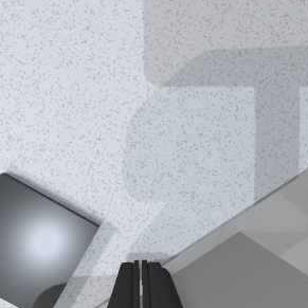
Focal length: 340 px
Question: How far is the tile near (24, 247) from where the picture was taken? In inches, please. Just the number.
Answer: 5.3

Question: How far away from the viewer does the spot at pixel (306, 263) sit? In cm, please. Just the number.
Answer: 113.2

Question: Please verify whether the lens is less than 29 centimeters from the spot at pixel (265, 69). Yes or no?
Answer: Yes

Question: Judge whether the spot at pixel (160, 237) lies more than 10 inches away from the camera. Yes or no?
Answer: No

